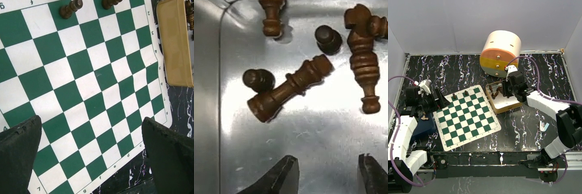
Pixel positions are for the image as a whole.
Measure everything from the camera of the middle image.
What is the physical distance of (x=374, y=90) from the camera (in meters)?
0.218

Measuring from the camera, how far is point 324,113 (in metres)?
0.233

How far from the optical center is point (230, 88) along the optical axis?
0.816 feet

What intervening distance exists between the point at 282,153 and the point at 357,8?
100mm

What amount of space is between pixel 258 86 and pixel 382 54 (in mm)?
77

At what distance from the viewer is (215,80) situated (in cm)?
24.6

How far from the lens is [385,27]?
20.8cm

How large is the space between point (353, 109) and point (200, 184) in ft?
0.327

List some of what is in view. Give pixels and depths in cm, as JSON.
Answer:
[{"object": "tan-rimmed metal tray", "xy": [323, 142], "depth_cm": 23.2}]

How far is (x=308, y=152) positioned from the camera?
9.21 inches

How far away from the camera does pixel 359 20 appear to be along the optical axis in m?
0.216

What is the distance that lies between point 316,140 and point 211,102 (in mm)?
69

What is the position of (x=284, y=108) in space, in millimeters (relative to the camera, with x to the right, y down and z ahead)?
(-3, 8, 239)

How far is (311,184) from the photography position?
23.3cm

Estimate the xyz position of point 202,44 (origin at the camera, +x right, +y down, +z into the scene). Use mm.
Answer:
(-50, -30, 226)
